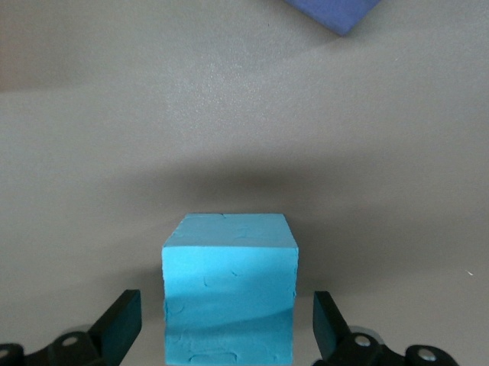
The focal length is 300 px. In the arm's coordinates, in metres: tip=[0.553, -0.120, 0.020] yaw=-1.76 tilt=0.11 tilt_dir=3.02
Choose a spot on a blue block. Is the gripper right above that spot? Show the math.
Blue block: at (228, 293)
Where the gripper would land: (228, 298)
Error right in the image ≈ 0.002 m
Error up in the image ≈ 0.020 m
Image right, in the arm's axes = (cos(yaw), sin(yaw)) = (cos(-1.76), sin(-1.76)) = (-0.188, -0.982)
Image up, in the arm's axes = (-sin(yaw), cos(yaw)) = (0.982, -0.188)
Move = error right × image right + error up × image up = 0.002 × (-0.188, -0.982) + 0.020 × (0.982, -0.188) = (0.019, -0.006) m
Target = tip + move = (0.553, -0.120) + (0.019, -0.006) = (0.572, -0.126) m
Length of the move = √(0.019² + (-0.006)²) = 0.01992 m
Lined up (within 0.02 m)? 0.01992 < 0.02, so yes
